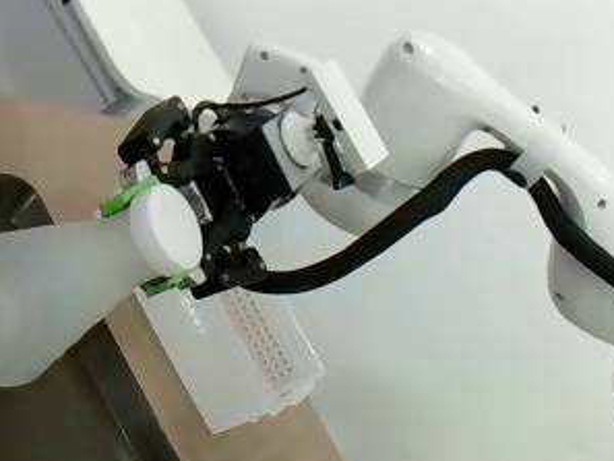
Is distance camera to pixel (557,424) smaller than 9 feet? Yes.
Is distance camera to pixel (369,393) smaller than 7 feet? Yes.
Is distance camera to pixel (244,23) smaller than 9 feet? Yes.
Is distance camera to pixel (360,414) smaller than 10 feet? Yes.
